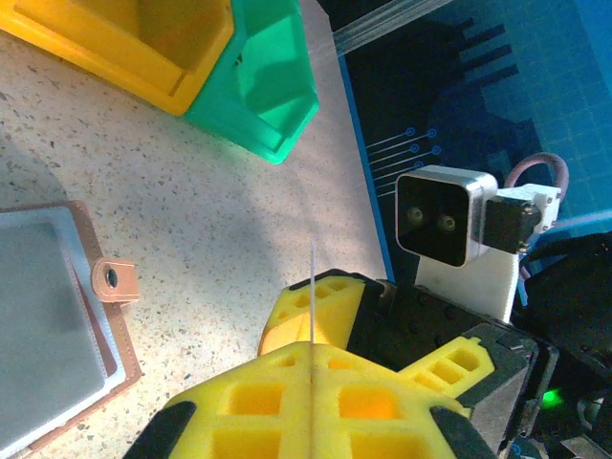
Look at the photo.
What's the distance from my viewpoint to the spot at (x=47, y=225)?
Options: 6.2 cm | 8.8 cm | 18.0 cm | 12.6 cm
18.0 cm

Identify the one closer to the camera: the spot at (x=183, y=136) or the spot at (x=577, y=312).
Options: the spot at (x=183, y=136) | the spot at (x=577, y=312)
the spot at (x=577, y=312)

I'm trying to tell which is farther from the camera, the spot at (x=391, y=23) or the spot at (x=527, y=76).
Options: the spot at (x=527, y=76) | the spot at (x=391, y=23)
the spot at (x=391, y=23)

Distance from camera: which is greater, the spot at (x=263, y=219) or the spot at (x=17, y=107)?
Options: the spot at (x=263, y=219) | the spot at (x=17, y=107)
the spot at (x=263, y=219)

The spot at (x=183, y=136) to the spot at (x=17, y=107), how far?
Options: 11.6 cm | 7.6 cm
11.6 cm

